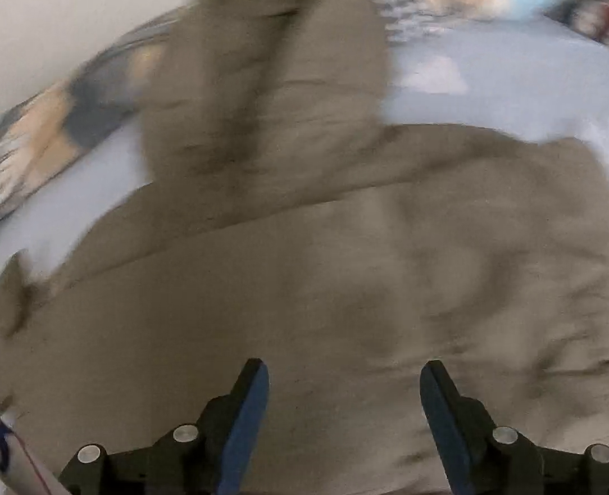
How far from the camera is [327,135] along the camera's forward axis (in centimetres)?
26.4

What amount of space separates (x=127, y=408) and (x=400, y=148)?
9.84 inches

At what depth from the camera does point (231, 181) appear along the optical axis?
285mm

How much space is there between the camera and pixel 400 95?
1.166ft

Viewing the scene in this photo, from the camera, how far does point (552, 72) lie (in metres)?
0.314

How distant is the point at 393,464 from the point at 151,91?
1.163 feet

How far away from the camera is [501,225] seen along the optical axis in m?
0.154

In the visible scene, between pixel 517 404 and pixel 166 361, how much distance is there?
0.170 m

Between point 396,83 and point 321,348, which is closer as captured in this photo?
point 321,348

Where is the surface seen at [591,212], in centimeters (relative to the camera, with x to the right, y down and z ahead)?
(15.1, -2.2, 13.7)

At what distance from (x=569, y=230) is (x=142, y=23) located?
1090 millimetres

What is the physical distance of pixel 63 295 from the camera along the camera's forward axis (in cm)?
21.0

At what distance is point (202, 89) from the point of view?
288mm

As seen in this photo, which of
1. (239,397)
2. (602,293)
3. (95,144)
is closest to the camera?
(239,397)

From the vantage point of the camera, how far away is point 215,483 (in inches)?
2.35

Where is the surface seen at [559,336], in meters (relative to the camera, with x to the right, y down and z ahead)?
(0.108, 0.036, 0.114)

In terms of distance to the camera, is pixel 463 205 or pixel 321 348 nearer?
pixel 321 348

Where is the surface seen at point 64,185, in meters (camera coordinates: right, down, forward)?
(-0.437, -0.119, 0.509)

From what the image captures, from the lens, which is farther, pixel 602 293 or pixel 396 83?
pixel 396 83

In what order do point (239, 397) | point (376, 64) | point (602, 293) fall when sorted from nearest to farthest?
point (239, 397), point (602, 293), point (376, 64)

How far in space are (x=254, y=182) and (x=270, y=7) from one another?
23.6 centimetres

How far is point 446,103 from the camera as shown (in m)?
0.328

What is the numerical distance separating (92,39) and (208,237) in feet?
3.372
